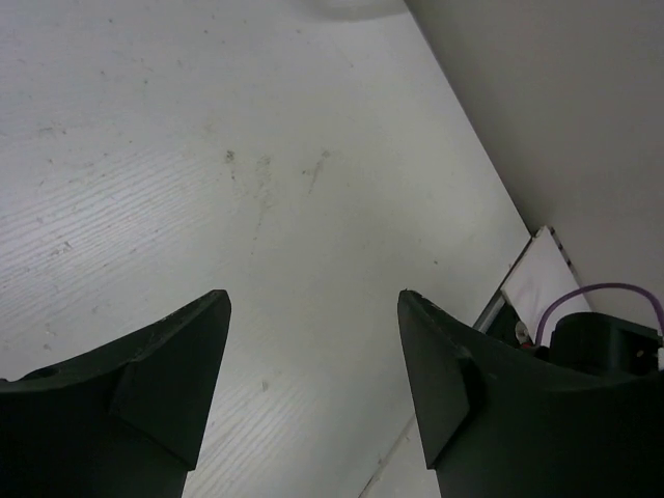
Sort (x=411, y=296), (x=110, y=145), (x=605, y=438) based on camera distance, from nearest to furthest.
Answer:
1. (x=605, y=438)
2. (x=411, y=296)
3. (x=110, y=145)

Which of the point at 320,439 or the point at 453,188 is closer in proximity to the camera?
the point at 320,439

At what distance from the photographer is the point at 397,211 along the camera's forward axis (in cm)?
41.6

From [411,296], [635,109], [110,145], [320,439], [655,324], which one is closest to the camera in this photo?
[411,296]

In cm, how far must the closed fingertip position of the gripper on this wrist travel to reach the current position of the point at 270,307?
15.5

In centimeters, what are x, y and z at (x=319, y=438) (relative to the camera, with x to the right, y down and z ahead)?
(-0.4, 13.6, 29.8)

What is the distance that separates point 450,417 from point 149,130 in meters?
0.267

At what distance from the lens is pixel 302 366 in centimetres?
30.4

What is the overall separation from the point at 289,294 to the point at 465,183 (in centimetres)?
31.1

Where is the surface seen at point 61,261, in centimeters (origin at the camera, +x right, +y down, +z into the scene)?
(-14.8, 0.4, 22.6)

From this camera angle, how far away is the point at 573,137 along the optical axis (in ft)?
1.759

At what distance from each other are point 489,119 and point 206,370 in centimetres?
59.5

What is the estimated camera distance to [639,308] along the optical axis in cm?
58.3

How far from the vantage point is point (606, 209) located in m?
0.552

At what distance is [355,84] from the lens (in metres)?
0.426

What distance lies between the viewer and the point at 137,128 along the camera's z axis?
0.889ft

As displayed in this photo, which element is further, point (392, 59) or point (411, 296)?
point (392, 59)

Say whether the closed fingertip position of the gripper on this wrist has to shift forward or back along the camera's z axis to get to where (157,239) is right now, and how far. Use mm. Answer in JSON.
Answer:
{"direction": "forward", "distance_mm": 112}

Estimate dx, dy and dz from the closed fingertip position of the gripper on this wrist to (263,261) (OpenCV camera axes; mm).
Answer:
(-41, -11, 156)

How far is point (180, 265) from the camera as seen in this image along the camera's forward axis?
266 millimetres

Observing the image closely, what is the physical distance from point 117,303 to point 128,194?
2.75 inches

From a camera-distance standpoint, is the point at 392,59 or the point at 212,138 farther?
the point at 392,59

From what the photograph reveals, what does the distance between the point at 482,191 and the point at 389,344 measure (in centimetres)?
28.0

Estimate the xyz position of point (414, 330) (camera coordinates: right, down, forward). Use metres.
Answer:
(0.028, 0.023, 0.124)

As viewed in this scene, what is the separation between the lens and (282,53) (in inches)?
14.61

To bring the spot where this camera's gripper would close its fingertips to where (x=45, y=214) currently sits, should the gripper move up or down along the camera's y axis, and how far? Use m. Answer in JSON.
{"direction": "up", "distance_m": 0.040}

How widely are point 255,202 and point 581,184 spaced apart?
0.480m
